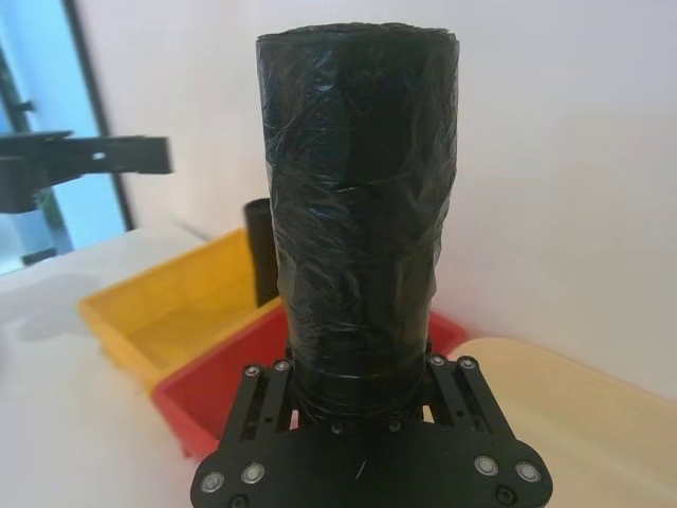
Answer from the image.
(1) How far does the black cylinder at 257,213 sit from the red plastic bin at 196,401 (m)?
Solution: 0.190 m
